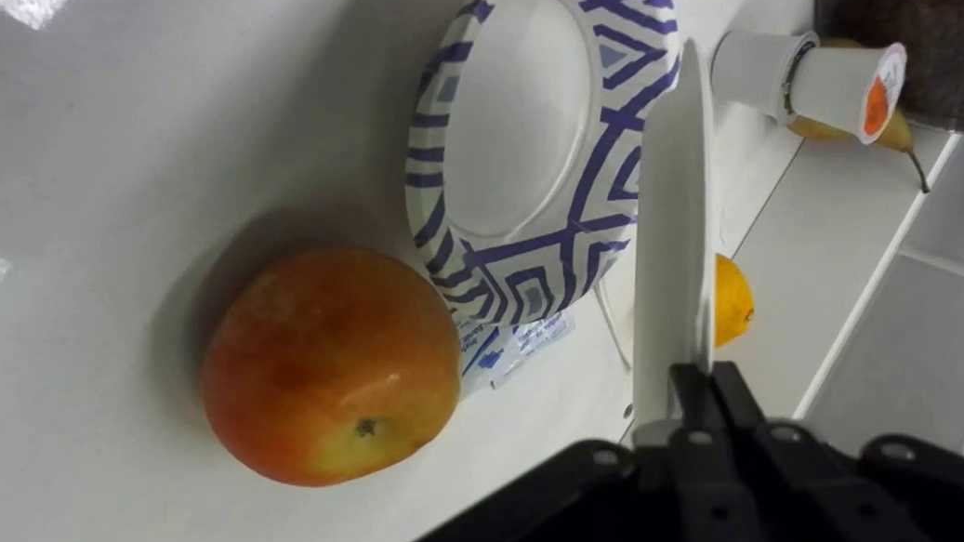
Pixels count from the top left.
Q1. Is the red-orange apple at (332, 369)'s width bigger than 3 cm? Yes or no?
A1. yes

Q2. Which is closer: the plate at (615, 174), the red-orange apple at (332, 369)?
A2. the red-orange apple

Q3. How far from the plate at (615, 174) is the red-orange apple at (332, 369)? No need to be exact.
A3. around 19 cm

